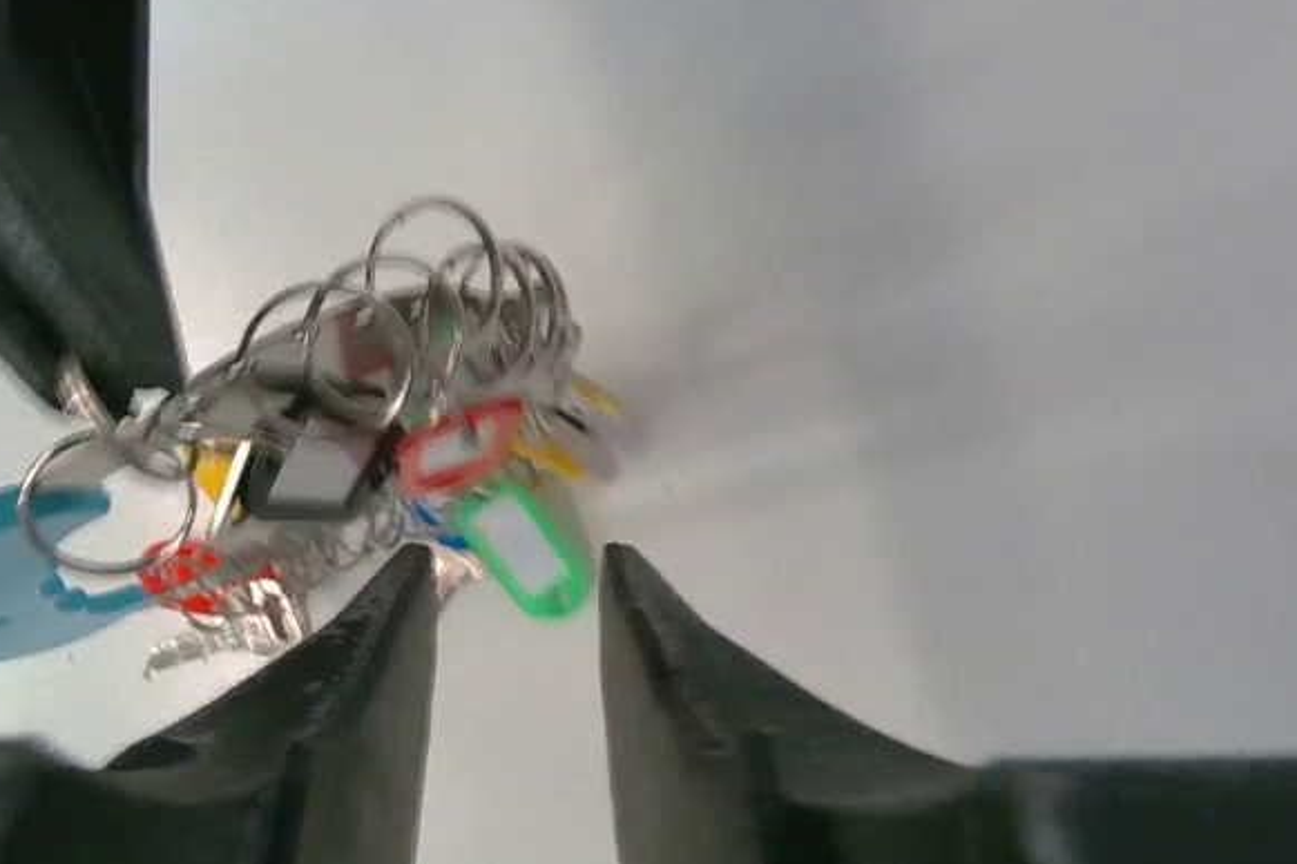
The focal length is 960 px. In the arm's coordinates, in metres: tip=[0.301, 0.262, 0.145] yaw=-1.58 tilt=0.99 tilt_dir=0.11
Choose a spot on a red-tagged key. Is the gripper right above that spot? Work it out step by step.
Red-tagged key: at (456, 452)
Going straight down, the gripper lands at: (601, 552)
Gap right in the image ≈ -0.006 m
Gap up in the image ≈ 0.016 m
Image right, in the arm's axes = (cos(yaw), sin(yaw)) = (cos(-1.58), sin(-1.58)) = (-0.009, -1.000)
Image up, in the arm's axes = (-sin(yaw), cos(yaw)) = (1.000, -0.009)
Move = gap right * image right + gap up * image up = -0.006 * (-0.009, -1.000) + 0.016 * (1.000, -0.009) = (0.016, 0.006) m
New position = tip + move = (0.301, 0.262) + (0.016, 0.006) = (0.317, 0.268) m
Length of the move = sqrt(0.016^2 + 0.006^2) = 0.017 m
Lined up (within 0.02 m)? 0.017 < 0.02, so yes
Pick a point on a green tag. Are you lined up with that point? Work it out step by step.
Green tag: at (534, 561)
Going straight down, the gripper lands at: (601, 552)
Gap right in the image ≈ -0.018 m
Gap up in the image ≈ -0.002 m
Image right, in the arm's axes = (cos(yaw), sin(yaw)) = (cos(-1.58), sin(-1.58)) = (-0.009, -1.000)
Image up, in the arm's axes = (-sin(yaw), cos(yaw)) = (1.000, -0.009)
Move = gap right * image right + gap up * image up = -0.018 * (-0.009, -1.000) + (-0.002) * (1.000, -0.009) = (-0.002, 0.018) m
New position = tip + move = (0.301, 0.262) + (-0.002, 0.018) = (0.299, 0.280) m
Length of the move = sqrt((-0.002)^2 + 0.018^2) = 0.018 m
Lined up (within 0.02 m)? 0.018 < 0.02, so yes
